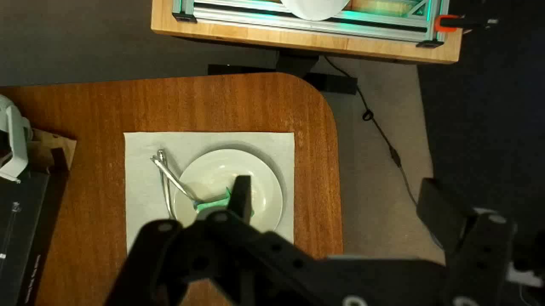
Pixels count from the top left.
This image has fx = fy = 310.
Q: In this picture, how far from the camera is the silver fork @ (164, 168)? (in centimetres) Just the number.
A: 63.8
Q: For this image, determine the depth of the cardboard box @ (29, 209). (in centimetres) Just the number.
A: 58.4
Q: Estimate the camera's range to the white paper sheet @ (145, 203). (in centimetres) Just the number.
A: 65.4
